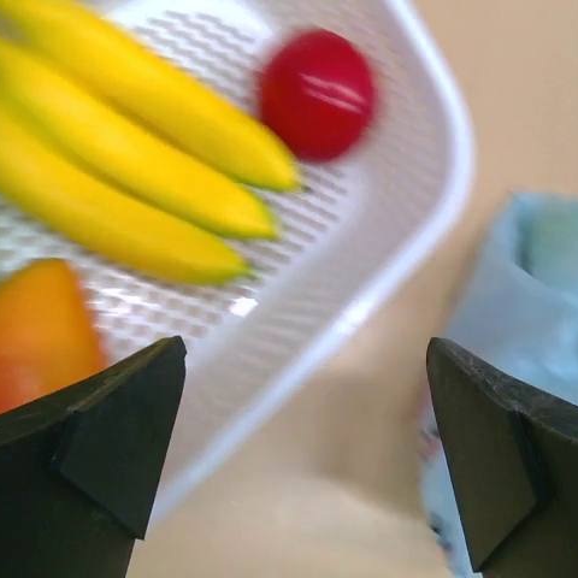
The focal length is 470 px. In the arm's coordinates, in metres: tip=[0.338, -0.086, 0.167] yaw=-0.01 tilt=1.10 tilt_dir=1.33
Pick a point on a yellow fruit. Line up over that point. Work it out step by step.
Yellow fruit: pixel (88, 47)
Going straight down, the gripper lands at: (217, 358)
Offset right in the image: about -0.077 m
Offset up in the image: about 0.146 m
Image right, in the arm's axes = (cos(yaw), sin(yaw)) = (cos(-0.01), sin(-0.01)) = (1.000, -0.010)
Image up, in the arm's axes = (-sin(yaw), cos(yaw)) = (0.010, 1.000)
Move = offset right * image right + offset up * image up = -0.077 * (1.000, -0.010) + 0.146 * (0.010, 1.000) = (-0.076, 0.147) m
New position = tip + move = (0.338, -0.086) + (-0.076, 0.147) = (0.262, 0.061) m
Length of the move = sqrt((-0.076)^2 + 0.147^2) = 0.165 m
Lined up before moving (within 0.02 m)? 0.165 >= 0.02, so no
